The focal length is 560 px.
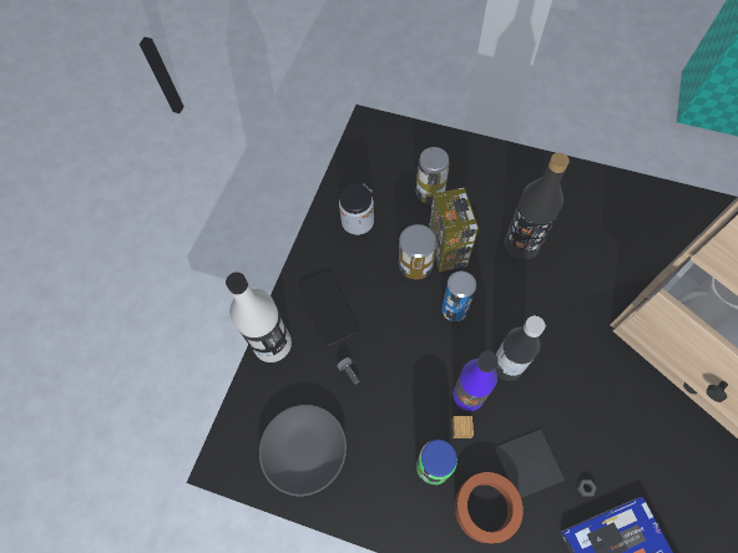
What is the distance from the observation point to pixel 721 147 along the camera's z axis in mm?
2187

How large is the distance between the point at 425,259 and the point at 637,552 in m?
0.610

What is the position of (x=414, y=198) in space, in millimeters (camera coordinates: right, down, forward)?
(105, -178, 1253)

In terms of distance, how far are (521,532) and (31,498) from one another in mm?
1497

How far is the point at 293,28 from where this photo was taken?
254.4 centimetres

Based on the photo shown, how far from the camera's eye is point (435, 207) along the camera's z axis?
1073mm

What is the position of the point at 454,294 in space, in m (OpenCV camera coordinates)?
(0.157, 0.032, 1.009)

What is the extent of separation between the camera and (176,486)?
5.642 ft

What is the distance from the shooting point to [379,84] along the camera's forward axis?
238.3 centimetres

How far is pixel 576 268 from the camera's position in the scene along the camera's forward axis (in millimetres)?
1167

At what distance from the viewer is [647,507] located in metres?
0.945

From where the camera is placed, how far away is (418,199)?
1251 millimetres

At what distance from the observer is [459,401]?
1.026 m

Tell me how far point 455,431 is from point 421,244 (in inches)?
13.85

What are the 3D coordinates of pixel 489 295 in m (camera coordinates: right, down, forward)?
(0.251, 0.039, 1.147)
